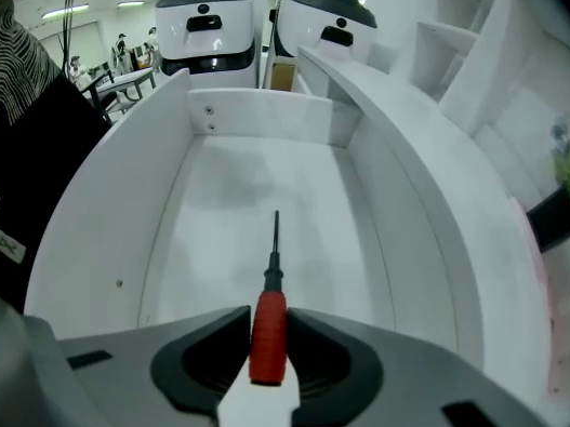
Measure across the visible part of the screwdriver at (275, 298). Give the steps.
Physical size ≈ 2.1 cm
Edges: (258, 297), (286, 299)
Size in pixels = √((286 - 258)² + (299 - 297)²) = 28 px
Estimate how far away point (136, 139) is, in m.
0.120
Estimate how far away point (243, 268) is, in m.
0.167
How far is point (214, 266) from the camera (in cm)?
16.4
